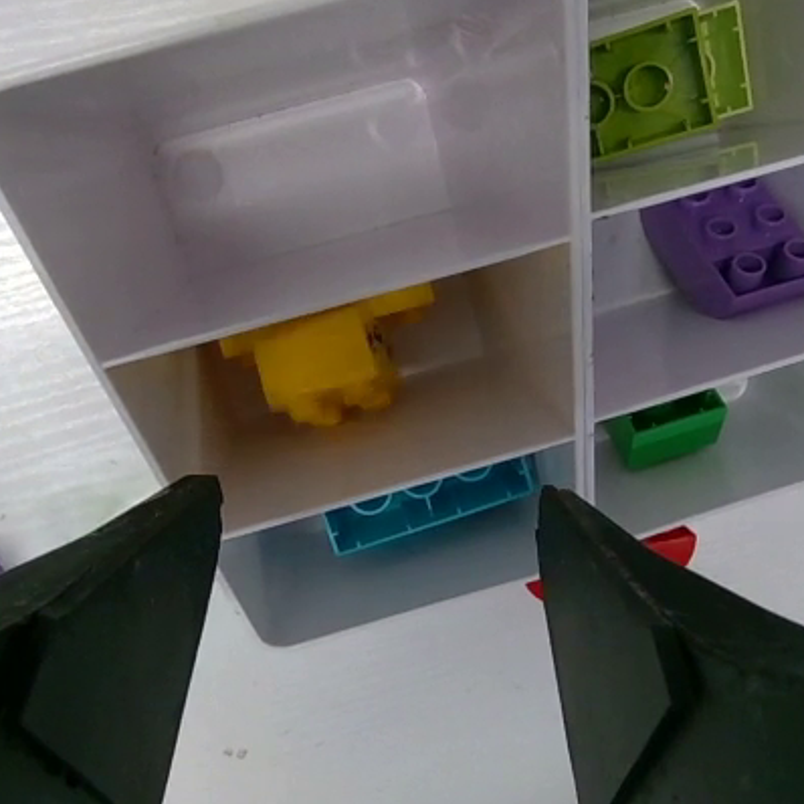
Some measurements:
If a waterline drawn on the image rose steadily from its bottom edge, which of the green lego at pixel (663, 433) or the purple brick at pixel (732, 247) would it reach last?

The purple brick

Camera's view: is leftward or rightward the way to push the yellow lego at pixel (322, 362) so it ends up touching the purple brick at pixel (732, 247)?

Rightward

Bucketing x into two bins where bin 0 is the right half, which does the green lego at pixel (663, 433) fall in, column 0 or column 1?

Column 0

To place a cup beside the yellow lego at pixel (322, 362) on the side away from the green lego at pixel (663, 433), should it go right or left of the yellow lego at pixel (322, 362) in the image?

Left

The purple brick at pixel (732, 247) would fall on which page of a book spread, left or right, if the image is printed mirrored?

Left

